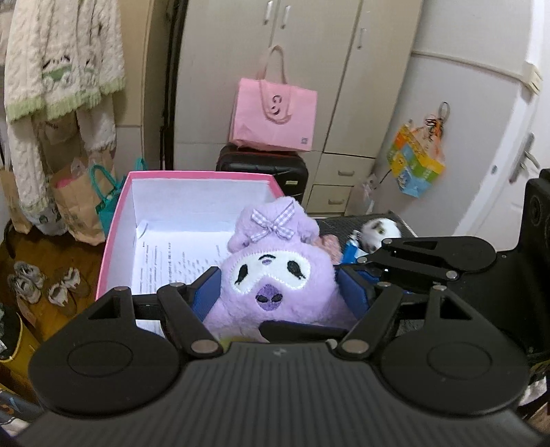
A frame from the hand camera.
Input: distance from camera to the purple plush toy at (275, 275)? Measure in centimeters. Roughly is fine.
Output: 14 cm
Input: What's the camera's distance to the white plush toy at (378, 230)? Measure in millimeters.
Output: 394 mm
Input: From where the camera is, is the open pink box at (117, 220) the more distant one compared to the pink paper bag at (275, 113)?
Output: nope
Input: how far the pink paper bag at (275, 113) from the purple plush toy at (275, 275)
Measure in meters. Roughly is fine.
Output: 0.89 m
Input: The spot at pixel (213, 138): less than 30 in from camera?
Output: nope
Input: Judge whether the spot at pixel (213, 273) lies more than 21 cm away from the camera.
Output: nope
